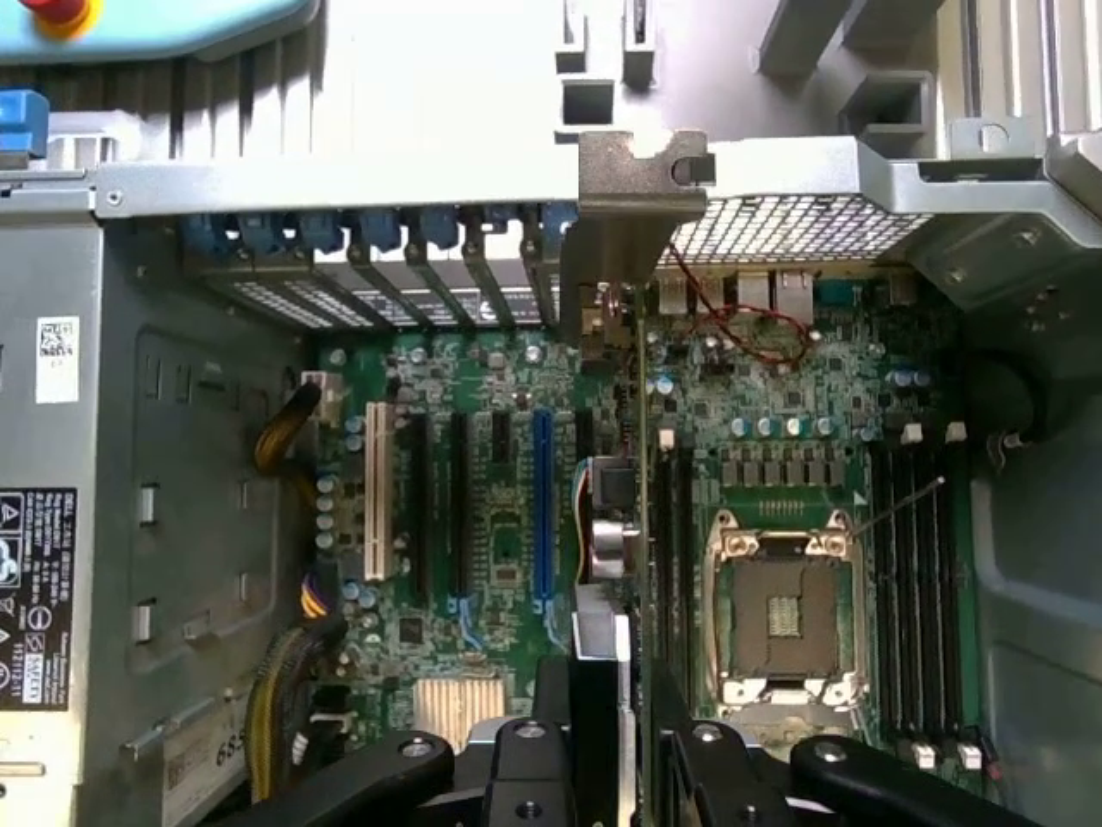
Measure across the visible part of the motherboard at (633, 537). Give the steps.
True size ~ 31.7 cm
Opposite edges: (318, 548), (966, 526)
Apparent size = sqrt((966 - 318)**2 + (548 - 526)**2) = 648 px
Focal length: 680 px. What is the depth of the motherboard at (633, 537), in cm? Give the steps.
Distance from the camera = focal length * true size / apparent size = 680 * 31.7 / 648 = 33.3 cm
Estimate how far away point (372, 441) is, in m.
0.331
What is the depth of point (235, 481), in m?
0.281
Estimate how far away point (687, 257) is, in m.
0.298
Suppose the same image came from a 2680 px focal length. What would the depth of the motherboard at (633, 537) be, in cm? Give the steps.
Distance from the camera = focal length * true size / apparent size = 2680 * 31.7 / 648 = 131.1 cm
